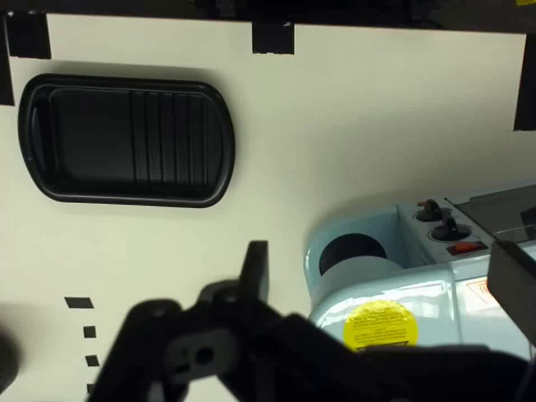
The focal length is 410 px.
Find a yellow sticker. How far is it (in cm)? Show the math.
Position in the image: (379, 324)
Edges: (343, 326), (416, 321)
Span in the image = √((416 - 343)² + (326 - 321)²) = 73 px
Real span ≈ 6.3 cm
Distance = focal length · real span / span in the image = 410 · 6.3 / 73 = 35.4 cm
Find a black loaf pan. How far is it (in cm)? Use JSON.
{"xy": [125, 140], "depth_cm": 52.0}
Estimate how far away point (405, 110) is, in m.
0.508
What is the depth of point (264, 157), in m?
0.529
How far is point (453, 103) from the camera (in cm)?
50.5
